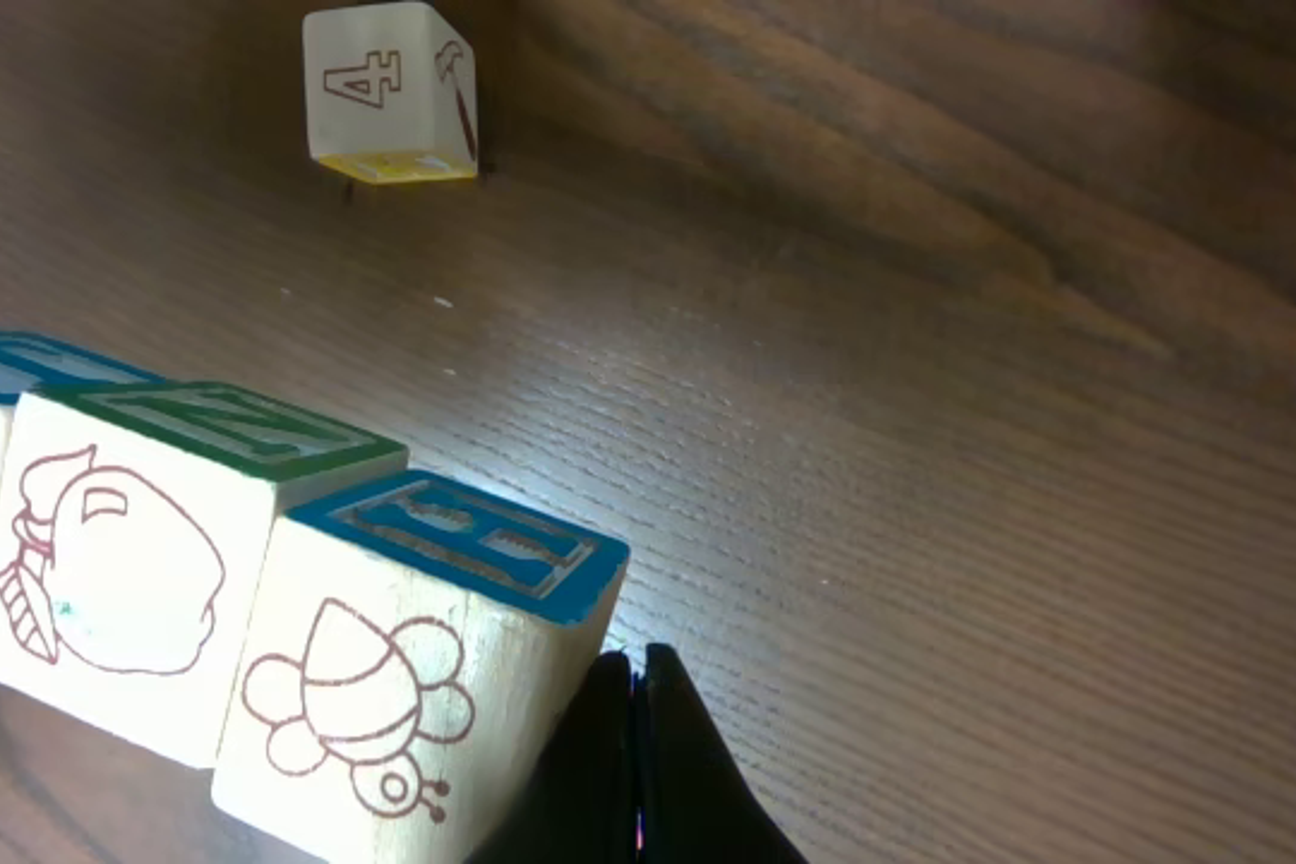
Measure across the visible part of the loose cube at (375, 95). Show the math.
Physical size ≈ 3.8 cm
Opposite edges: (306, 102), (476, 87)
Size in the image = √((476 − 306)² + (102 − 87)²) = 171 px
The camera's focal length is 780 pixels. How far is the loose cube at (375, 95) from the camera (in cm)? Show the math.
Distance = focal length × physical size ÷ size in the image = 780 × 3.8 ÷ 171 = 17.3 cm
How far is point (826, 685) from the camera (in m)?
0.189
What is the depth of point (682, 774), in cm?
6.4
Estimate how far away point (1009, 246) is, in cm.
17.2
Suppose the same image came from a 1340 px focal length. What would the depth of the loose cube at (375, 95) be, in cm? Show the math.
Distance = focal length × physical size ÷ size in the image = 1340 × 3.8 ÷ 171 = 29.8 cm
